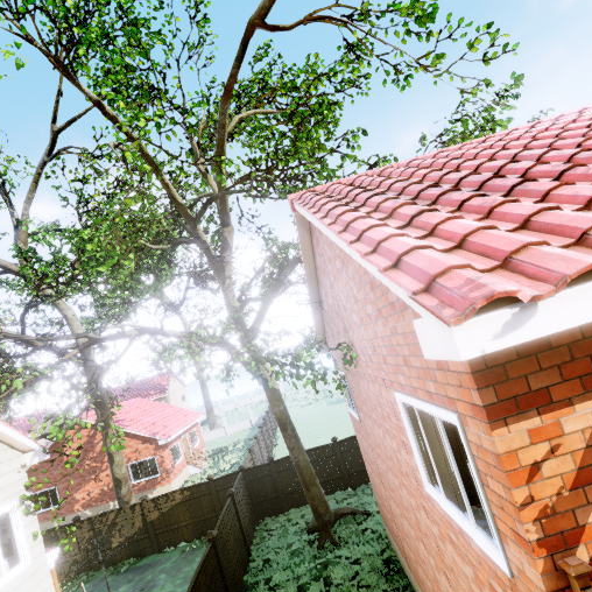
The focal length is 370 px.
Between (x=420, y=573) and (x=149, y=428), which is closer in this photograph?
(x=420, y=573)

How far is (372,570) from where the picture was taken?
403 inches

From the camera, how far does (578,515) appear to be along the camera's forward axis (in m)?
2.61

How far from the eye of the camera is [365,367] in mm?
6957

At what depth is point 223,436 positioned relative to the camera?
137 ft

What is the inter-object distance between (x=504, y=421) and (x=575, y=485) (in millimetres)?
669

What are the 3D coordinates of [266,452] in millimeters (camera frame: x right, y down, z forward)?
(-2069, 10916, 25050)

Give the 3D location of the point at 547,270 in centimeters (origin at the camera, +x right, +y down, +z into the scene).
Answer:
(151, -14, 229)

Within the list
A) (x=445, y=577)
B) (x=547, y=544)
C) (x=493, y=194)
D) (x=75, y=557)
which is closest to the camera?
(x=547, y=544)

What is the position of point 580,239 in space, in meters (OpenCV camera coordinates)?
(1.97, -0.38, 2.66)

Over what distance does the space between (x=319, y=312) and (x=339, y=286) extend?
14.3ft

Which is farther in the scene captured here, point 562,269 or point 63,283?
point 63,283

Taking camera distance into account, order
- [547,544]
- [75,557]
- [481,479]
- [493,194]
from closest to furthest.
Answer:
[547,544] < [481,479] < [493,194] < [75,557]

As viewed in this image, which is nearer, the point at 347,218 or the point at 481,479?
the point at 481,479

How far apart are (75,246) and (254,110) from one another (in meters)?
7.44

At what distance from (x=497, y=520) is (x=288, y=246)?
13468 mm

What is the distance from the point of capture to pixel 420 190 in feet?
16.3

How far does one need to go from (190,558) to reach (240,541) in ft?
11.5

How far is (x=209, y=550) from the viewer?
964cm

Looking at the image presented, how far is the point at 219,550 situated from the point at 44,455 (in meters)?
5.48

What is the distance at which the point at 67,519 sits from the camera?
23.8m

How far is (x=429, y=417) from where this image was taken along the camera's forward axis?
5.50 metres

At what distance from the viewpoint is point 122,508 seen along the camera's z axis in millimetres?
16143
